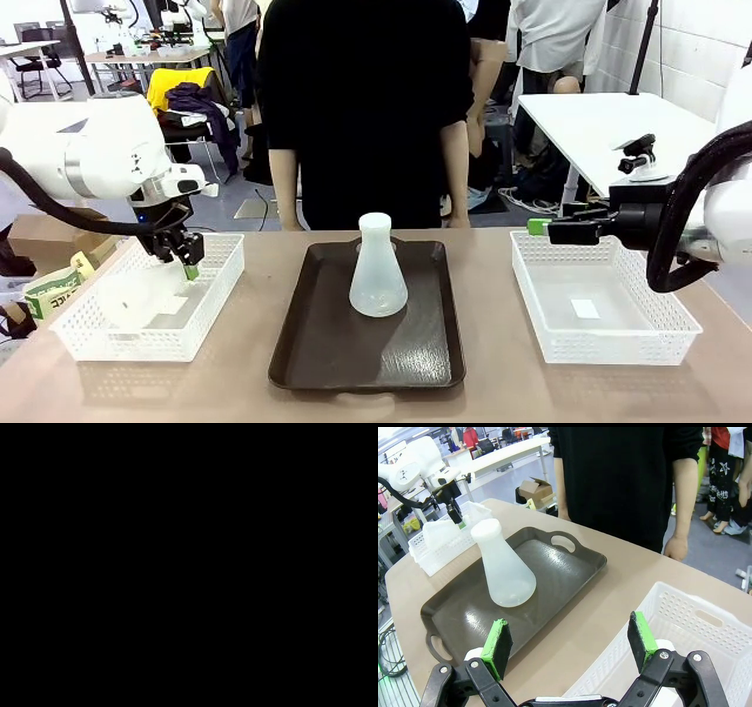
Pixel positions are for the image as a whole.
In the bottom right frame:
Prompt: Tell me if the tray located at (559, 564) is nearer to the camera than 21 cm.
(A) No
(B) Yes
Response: A

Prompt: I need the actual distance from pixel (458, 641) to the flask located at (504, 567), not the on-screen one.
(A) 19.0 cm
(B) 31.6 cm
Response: A

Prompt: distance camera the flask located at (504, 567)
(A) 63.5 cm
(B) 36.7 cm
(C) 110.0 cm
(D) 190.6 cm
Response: B

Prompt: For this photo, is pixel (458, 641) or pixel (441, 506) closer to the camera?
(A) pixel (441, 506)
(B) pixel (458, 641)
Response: B

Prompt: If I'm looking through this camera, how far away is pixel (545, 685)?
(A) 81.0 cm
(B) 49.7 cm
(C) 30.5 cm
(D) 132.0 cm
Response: C

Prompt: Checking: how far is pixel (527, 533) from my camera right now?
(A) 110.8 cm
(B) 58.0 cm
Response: B

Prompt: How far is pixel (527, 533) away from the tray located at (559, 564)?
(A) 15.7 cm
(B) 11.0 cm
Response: A

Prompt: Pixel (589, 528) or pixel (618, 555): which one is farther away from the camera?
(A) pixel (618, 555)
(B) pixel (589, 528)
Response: B

